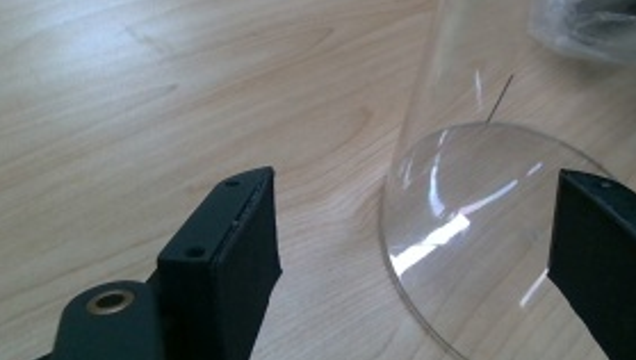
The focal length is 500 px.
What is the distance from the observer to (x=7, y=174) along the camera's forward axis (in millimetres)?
206

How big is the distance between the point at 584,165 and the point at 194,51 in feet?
0.70

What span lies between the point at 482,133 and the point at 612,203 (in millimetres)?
182

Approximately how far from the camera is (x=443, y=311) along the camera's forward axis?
7.55 inches

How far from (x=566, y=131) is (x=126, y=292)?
0.26 m

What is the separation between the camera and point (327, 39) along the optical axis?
11.19 inches

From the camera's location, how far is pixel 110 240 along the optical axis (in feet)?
0.64

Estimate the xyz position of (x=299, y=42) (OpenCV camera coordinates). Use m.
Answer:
(-0.009, -0.077, 0.280)

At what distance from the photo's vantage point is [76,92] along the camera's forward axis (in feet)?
0.77

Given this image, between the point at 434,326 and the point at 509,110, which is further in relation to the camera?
the point at 509,110

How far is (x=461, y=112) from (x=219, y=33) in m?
0.14

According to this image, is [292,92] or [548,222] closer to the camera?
[548,222]

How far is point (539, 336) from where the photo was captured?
0.19 m

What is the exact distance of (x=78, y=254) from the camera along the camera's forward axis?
18.9cm

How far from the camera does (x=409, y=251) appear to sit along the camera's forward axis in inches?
8.12

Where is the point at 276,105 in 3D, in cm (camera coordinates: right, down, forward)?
(-1.9, -3.7, 24.7)

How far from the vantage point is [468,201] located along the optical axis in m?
0.23

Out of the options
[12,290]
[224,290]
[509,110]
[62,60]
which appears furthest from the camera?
[509,110]

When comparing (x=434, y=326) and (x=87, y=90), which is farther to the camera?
(x=87, y=90)

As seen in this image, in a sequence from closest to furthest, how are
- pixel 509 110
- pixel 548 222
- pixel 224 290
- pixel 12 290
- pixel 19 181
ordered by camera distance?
pixel 224 290 < pixel 12 290 < pixel 19 181 < pixel 548 222 < pixel 509 110

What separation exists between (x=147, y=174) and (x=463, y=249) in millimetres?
138

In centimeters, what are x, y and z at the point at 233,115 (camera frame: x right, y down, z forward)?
(-3.9, -3.1, 24.0)

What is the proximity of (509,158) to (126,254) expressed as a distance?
0.18 meters
